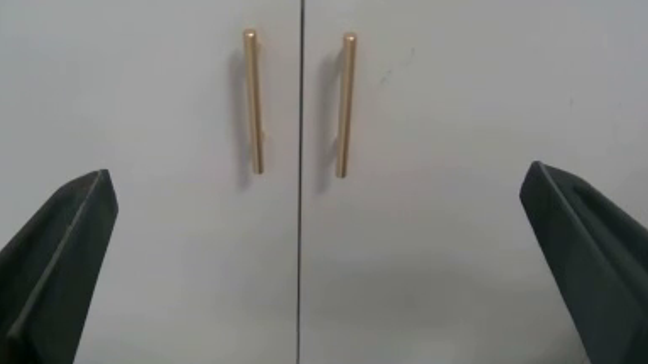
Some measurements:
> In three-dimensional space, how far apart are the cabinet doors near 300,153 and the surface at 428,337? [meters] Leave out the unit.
0.341
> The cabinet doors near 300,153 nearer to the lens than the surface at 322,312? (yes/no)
yes
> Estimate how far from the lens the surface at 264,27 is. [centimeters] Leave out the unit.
43.0
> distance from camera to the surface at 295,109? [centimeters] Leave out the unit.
47.9
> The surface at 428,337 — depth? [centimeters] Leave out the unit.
71.3
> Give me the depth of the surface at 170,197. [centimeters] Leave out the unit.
54.7
